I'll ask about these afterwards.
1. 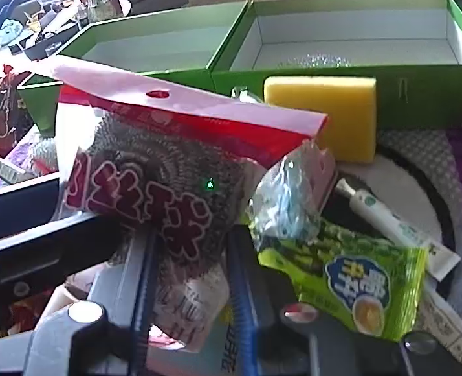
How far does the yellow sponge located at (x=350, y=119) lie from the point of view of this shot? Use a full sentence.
From where the picture was taken, the yellow sponge located at (x=350, y=119) is about 31.1 centimeters away.
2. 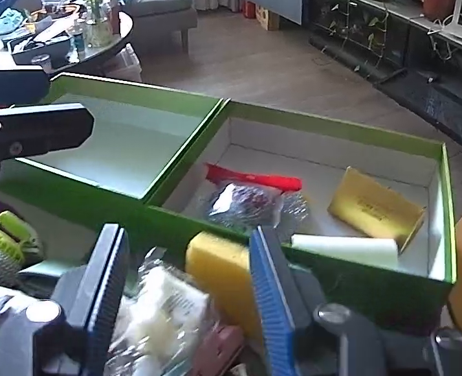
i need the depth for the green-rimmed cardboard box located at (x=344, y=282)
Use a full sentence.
The z-distance from the camera to the green-rimmed cardboard box located at (x=344, y=282) is 31.1 centimeters.
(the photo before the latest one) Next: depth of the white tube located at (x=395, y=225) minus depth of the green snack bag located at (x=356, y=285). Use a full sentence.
Behind the green snack bag located at (x=356, y=285), at a greater camera distance, sits the white tube located at (x=395, y=225), by 6.6 centimeters.
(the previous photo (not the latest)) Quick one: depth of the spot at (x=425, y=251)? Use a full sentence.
The range from the camera to the spot at (x=425, y=251) is 22.7 centimeters.
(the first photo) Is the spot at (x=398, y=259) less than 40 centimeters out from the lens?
yes
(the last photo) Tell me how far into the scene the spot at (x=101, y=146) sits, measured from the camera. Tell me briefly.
The depth at the spot at (x=101, y=146) is 52.8 centimeters.
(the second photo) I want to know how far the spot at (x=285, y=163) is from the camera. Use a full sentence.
The distance from the camera to the spot at (x=285, y=163) is 50.0 centimeters.
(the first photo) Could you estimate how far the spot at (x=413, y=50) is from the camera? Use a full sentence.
The image puts the spot at (x=413, y=50) at a depth of 45.5 centimeters.
